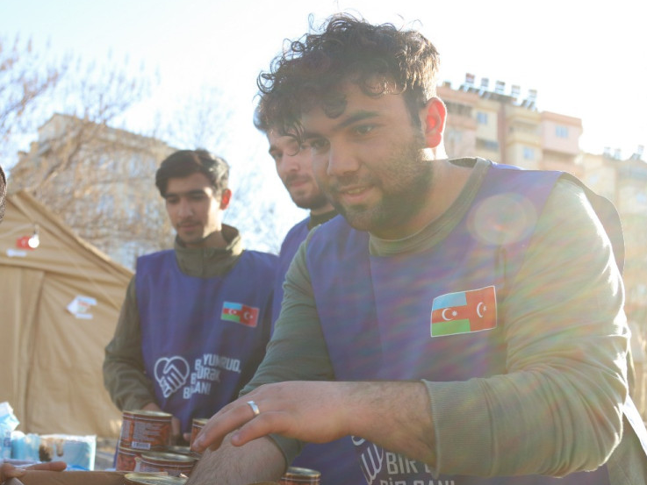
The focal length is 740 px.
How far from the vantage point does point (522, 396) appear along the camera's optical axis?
1.55 meters

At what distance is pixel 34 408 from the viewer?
11.1 m

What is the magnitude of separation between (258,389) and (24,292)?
10.6m

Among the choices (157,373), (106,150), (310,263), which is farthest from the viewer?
(106,150)

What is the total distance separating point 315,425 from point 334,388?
0.32 feet

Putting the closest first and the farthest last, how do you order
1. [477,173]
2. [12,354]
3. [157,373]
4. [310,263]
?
[477,173], [310,263], [157,373], [12,354]

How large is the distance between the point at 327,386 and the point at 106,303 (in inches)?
416

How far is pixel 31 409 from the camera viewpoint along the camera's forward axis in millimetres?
11139

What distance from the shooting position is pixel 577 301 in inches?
68.9

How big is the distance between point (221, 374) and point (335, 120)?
229cm

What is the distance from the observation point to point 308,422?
147 centimetres

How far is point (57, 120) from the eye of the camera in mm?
23263

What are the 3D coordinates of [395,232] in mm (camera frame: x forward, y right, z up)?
(2333, 224, 30)

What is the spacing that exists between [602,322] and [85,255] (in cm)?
1050

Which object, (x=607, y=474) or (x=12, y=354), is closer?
(x=607, y=474)

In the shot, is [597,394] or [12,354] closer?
[597,394]

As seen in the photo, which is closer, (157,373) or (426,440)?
(426,440)

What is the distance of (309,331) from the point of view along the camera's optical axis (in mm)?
2549

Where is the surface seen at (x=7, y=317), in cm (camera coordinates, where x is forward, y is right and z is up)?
(1088, -480, -113)

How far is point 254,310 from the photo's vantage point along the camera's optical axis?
4.30 m

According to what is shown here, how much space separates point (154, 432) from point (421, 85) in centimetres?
157

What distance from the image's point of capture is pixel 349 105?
2.26 metres

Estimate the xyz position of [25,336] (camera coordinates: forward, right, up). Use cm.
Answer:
(1107, -461, -145)
